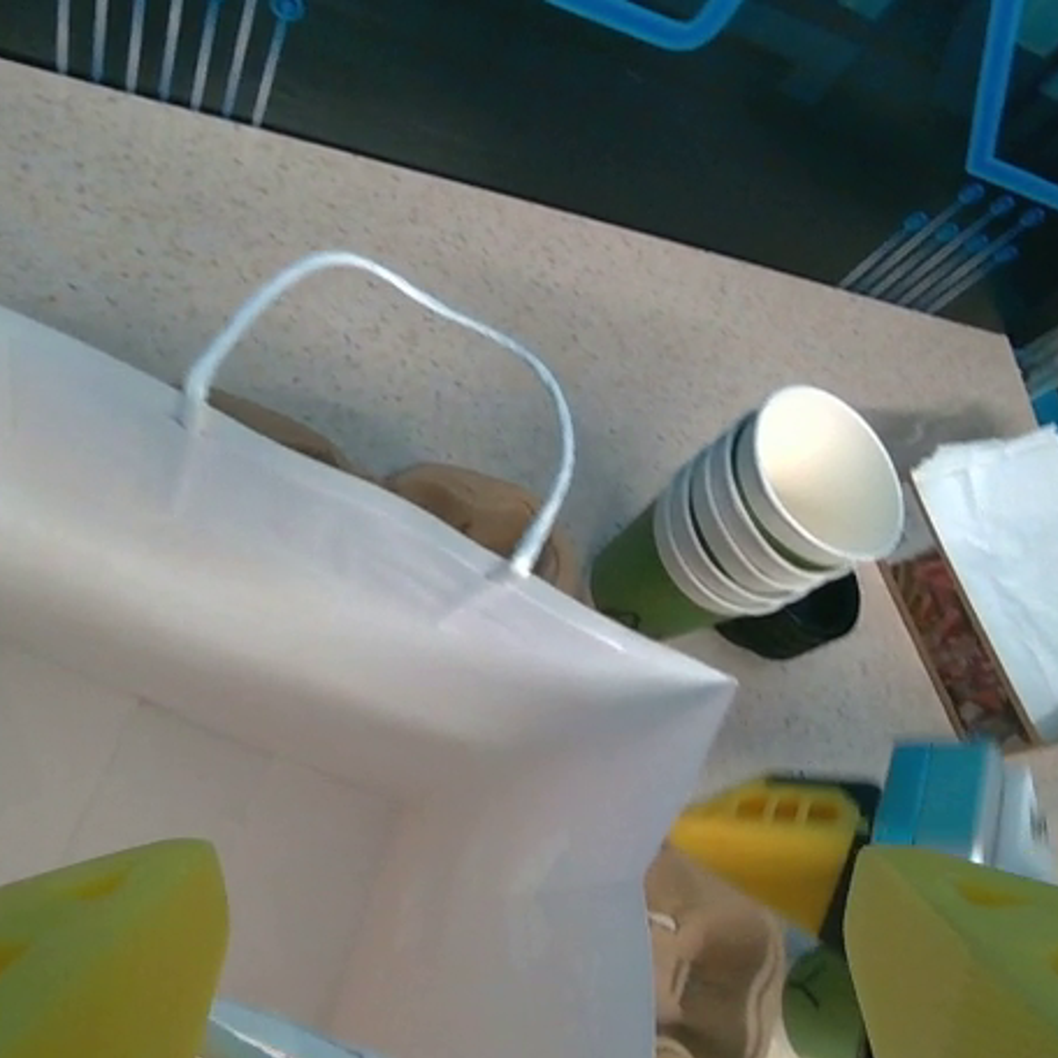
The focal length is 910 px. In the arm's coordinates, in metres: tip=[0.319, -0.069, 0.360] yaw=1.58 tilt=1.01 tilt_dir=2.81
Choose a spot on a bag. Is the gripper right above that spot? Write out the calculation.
Bag: pixel (19, 486)
Where the gripper would land: (148, 962)
Gap right in the image: about -0.074 m
Gap up in the image: about 0.115 m
Image right, in the arm's axes = (cos(yaw), sin(yaw)) = (cos(1.58), sin(1.58)) = (-0.009, 1.000)
Image up, in the arm's axes = (-sin(yaw), cos(yaw)) = (-1.000, -0.009)
Move = gap right * image right + gap up * image up = -0.074 * (-0.009, 1.000) + 0.115 * (-1.000, -0.009) = (-0.114, -0.075) m
Target = tip + move = (0.319, -0.069) + (-0.114, -0.075) = (0.205, -0.144) m
Distance to move = sqrt((-0.114)^2 + (-0.075)^2) = 0.136 m
Lined up (within 0.02 m)? 0.136 >= 0.02, so no
